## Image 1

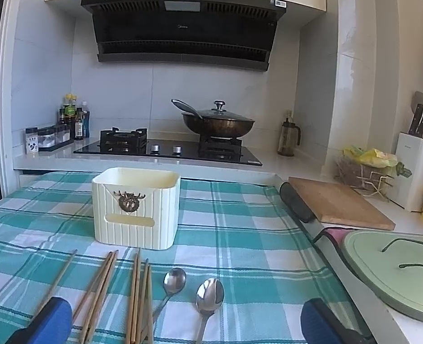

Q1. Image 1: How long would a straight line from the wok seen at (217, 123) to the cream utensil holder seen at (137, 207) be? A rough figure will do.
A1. 27 inches

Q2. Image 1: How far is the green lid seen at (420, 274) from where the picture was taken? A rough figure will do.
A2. 13 inches

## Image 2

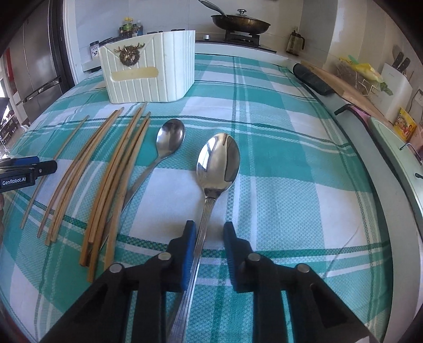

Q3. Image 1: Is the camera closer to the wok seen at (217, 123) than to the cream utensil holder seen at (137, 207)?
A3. No

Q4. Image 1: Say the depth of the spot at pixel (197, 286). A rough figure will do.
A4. 16 inches

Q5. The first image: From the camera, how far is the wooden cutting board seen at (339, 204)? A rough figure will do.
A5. 25 inches

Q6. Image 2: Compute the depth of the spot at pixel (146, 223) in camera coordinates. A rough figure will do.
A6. 5 inches

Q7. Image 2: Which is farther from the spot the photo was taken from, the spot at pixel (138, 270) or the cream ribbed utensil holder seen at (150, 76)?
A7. The cream ribbed utensil holder seen at (150, 76)

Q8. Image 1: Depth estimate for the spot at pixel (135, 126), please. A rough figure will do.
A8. 58 inches

